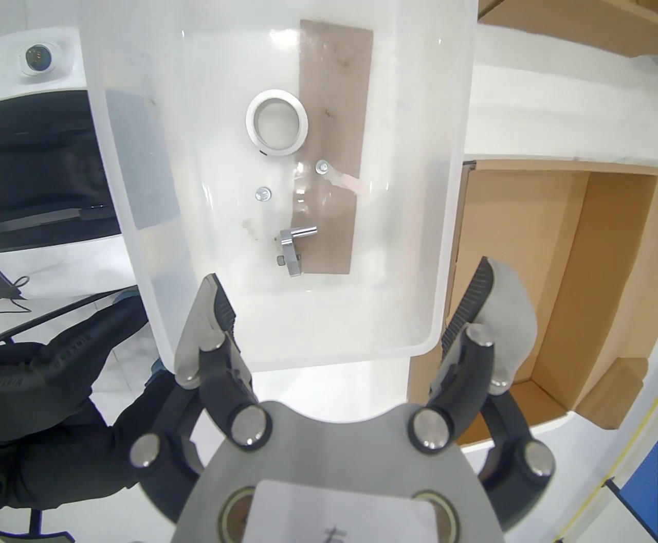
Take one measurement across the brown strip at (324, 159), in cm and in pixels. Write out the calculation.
True span ≈ 21.6 cm
Endpoints: (314, 273), (337, 25)
Span in the image = √((337 - 314)² + (273 - 25)²) = 249 px
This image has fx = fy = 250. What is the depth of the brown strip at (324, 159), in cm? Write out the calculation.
Distance from the camera = focal length · true span / span in the image = 250 · 21.6 / 249 = 21.7 cm
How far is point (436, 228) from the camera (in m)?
0.17
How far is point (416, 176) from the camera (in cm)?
24.2
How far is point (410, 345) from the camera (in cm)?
18.8
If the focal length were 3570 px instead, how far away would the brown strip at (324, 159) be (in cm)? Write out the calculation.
Distance from the camera = focal length · true span / span in the image = 3570 · 21.6 / 249 = 309.7 cm
